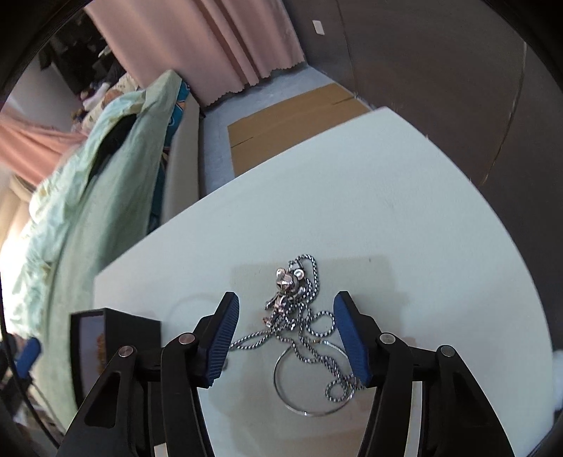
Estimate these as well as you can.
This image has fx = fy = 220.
Which one's nearer, the surface at (347, 114) or the surface at (275, 354)?
A. the surface at (347, 114)
B. the surface at (275, 354)
Answer: B. the surface at (275, 354)
Which one's nearer, the surface at (410, 82) or the surface at (402, 210)?
A. the surface at (402, 210)
B. the surface at (410, 82)
Answer: A. the surface at (402, 210)
Which one's nearer, the surface at (188, 77) or the surface at (304, 250)?
A. the surface at (188, 77)
B. the surface at (304, 250)
Answer: B. the surface at (304, 250)
